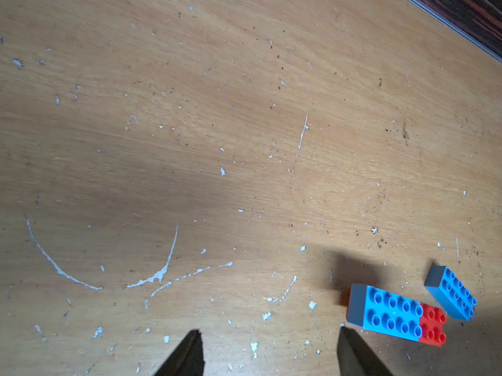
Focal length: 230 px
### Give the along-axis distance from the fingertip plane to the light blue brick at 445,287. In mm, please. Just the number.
152

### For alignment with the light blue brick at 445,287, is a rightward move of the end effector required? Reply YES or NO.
YES

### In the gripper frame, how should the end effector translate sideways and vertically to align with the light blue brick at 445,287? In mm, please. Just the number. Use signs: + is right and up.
(220, -123)

